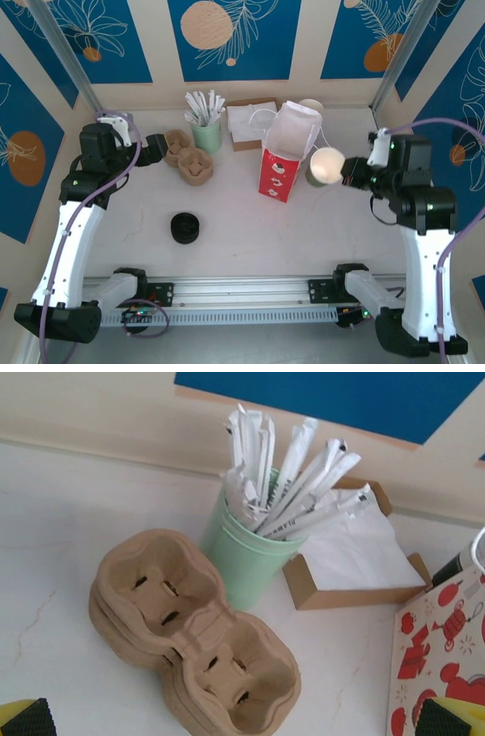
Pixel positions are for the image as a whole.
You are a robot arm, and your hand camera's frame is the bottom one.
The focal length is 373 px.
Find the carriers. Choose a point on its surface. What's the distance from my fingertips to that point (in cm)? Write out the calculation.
Where the fingertips would meet: at (232, 716), depth ≈ 9.4 cm
Carriers: at (197, 645), depth ≈ 32.4 cm
Ahead = object depth - fingertip depth = 32.4 - 9.4 = 23.0 cm
Right of the fingertips ≈ -2.6 cm
Down from the fingertips ≈ 2.3 cm
Distance = √(ahead² + right² + down²) = √(23.0² + (-2.6)² + 2.3²) = 23.3 cm
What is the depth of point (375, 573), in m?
0.535
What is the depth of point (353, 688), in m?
0.480
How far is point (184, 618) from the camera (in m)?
0.345
